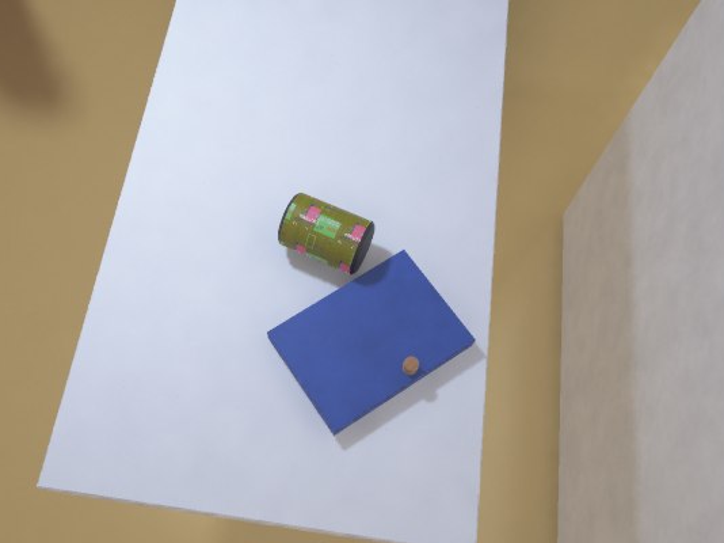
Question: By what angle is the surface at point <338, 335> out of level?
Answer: about 0°

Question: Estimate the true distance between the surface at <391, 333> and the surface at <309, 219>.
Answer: about 17.7 cm

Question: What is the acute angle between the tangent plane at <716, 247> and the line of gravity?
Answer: about 0°

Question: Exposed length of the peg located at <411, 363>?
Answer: about 1.5 cm

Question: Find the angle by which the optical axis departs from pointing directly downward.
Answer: about 26°

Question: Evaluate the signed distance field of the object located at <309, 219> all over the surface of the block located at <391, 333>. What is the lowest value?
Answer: about 0.7 cm

